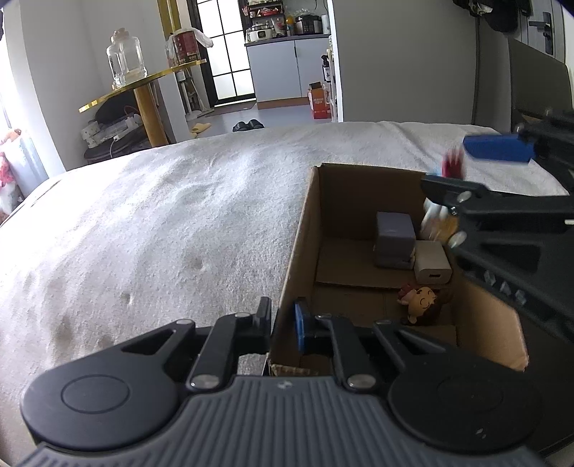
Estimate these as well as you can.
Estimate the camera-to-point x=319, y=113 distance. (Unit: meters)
~1.90 meters

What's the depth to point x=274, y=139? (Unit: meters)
~0.59 meters

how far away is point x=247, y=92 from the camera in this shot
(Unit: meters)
~2.69 meters

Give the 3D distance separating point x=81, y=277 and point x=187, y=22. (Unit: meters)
~3.10 meters

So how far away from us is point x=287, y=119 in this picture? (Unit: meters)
~2.03 meters

